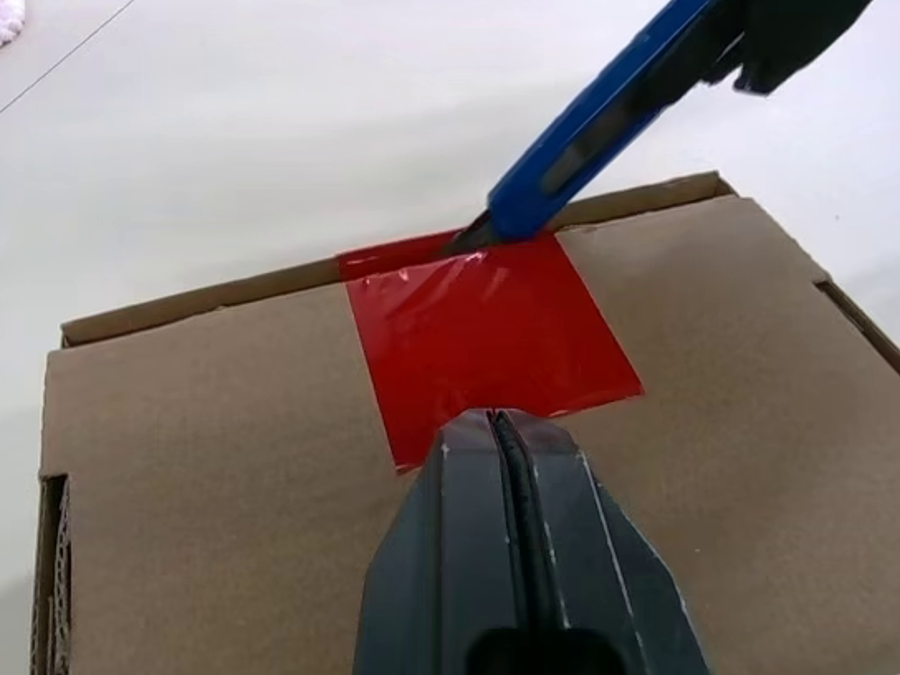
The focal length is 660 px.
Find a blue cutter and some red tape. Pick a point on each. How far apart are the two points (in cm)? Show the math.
Blue cutter: at (606, 114), depth ≈ 14.3 cm
Red tape: at (485, 339), depth ≈ 13.1 cm
Gap in the image plane ≈ 5.8 cm
Depth gap = 14.3 - 13.1 = 1.2 cm
Straight-line distance = √(gap in the image plane² + depth gap²) = √(5.8² + 1.2²) = 5.9 cm
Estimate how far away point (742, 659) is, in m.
0.09
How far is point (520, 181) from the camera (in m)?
0.14
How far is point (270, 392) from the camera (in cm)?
12.1
